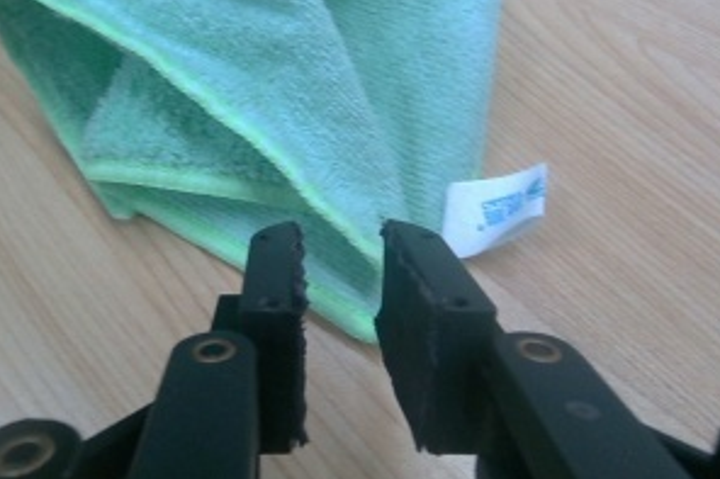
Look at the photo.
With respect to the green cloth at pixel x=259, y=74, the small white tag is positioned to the right in the frame.
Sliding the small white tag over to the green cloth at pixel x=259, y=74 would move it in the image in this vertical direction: up.
